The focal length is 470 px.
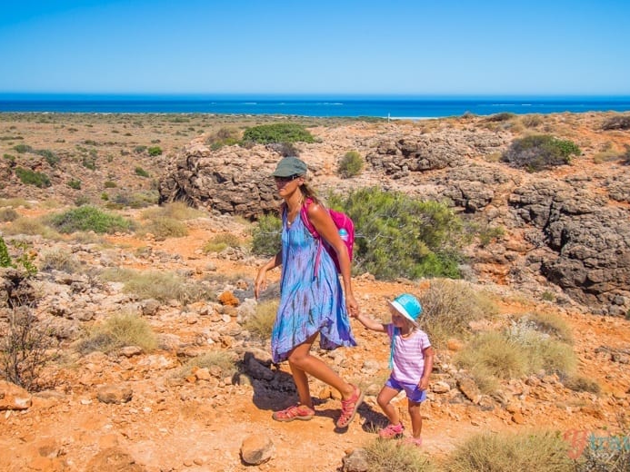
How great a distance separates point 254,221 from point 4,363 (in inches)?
465

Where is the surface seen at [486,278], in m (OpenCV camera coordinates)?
(4.67, 1.15, 12.97)

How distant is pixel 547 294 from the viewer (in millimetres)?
11024

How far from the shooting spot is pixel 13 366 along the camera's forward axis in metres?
3.66

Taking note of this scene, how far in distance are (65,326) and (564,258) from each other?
12315 mm

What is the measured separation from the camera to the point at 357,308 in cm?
319

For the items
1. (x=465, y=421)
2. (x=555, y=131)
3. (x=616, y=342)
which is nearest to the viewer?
(x=465, y=421)

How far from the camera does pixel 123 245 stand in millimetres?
10454

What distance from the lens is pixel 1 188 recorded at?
66.2ft

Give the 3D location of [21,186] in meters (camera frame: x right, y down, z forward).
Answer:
(-13.38, -2.26, 21.21)

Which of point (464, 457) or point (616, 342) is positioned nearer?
point (464, 457)

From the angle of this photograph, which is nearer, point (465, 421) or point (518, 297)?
point (465, 421)

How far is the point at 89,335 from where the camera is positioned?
4828 mm

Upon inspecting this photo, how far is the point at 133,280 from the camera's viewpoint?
22.2 ft

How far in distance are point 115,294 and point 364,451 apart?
173 inches

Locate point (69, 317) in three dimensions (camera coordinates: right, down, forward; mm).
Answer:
(-2768, 917, 5262)

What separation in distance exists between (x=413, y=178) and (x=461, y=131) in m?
4.51

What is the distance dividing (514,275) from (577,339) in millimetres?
6907

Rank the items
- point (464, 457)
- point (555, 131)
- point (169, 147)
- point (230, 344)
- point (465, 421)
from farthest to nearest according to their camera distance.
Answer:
point (169, 147), point (555, 131), point (230, 344), point (465, 421), point (464, 457)

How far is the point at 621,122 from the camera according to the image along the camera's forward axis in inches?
738

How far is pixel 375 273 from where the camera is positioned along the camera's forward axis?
29.3 ft

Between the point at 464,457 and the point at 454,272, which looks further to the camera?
the point at 454,272

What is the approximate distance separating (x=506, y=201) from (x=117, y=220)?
11.3 metres
